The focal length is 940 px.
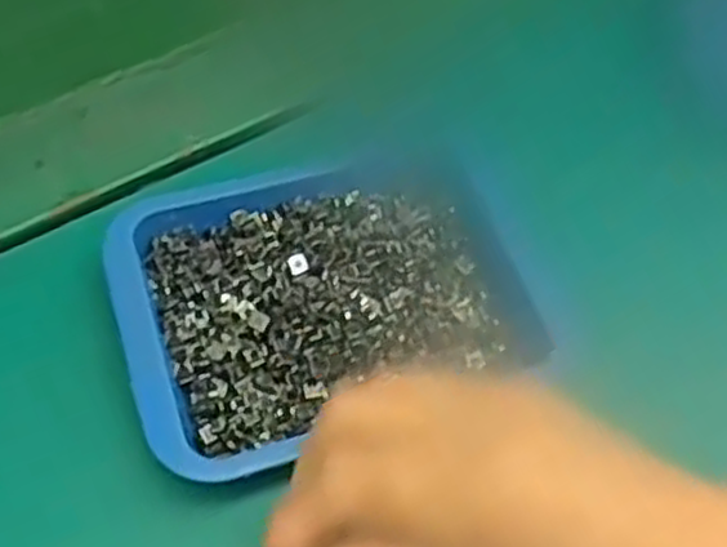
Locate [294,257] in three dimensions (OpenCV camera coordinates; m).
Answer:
(-0.026, -0.006, 0.358)

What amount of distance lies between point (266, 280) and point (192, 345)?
3.7cm

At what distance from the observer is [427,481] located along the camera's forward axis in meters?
0.23

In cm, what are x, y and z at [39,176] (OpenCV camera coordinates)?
(-13.4, -4.0, 38.6)

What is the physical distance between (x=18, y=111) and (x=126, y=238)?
0.10 metres

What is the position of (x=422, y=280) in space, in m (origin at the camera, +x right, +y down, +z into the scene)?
(0.023, 0.003, 0.364)

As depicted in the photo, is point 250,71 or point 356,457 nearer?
point 356,457

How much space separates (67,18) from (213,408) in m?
0.22

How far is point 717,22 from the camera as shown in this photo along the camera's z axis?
0.55m

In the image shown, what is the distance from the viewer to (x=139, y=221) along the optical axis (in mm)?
358

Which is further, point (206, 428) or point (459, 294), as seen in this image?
point (459, 294)

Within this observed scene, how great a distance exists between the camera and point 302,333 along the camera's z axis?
344 mm

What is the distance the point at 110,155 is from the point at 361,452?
0.20m

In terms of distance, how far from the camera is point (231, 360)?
339 mm

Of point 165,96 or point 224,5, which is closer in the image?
point 165,96

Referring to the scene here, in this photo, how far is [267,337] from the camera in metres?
0.34

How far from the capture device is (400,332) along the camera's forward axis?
0.35 metres

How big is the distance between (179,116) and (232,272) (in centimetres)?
9.1

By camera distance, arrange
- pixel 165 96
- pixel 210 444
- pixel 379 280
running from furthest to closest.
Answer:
pixel 165 96 > pixel 379 280 > pixel 210 444

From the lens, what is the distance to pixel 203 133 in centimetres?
40.6

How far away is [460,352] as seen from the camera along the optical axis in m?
0.35

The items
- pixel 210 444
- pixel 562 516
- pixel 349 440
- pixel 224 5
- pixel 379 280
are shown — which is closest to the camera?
pixel 562 516

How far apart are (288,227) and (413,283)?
55mm
